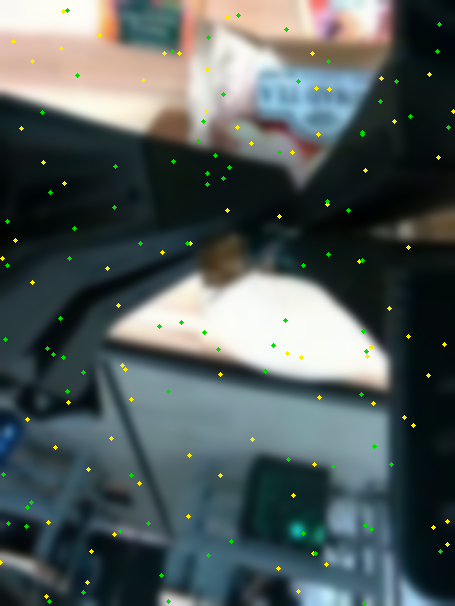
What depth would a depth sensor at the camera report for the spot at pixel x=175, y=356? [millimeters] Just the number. 548
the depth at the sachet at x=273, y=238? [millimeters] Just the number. 103
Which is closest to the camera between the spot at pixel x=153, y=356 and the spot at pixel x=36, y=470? spot at pixel x=153, y=356
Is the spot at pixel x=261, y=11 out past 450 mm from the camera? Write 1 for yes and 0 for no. 0
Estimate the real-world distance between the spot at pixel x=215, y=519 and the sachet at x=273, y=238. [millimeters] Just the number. 3209
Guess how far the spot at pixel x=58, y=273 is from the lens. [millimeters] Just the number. 85
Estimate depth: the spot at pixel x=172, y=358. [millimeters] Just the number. 547
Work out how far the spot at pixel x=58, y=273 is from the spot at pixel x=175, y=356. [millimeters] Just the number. 469
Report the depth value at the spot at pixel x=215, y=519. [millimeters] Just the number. 2978
